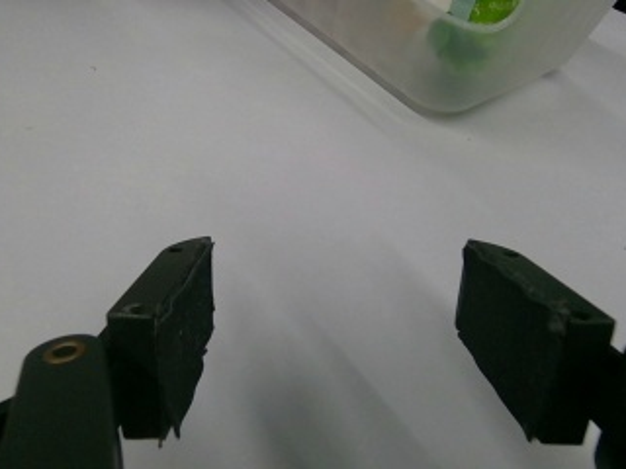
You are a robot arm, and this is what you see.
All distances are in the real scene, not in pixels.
How far do you reckon the spot at pixel (249, 241) is from the spot at pixel (329, 374)? Reply in plain English.
It comes to 5.6 centimeters.
Which lies at the greater depth: the spot at pixel (360, 335) or the spot at pixel (141, 444)? Reply in plain English.
The spot at pixel (360, 335) is farther.
Depth comparison between the spot at pixel (49, 139) and the spot at pixel (218, 426): which is farther? Reply in plain English.
the spot at pixel (49, 139)
Is the spot at pixel (249, 241) at less than 12 centimeters from the camera? Return a boolean.
False
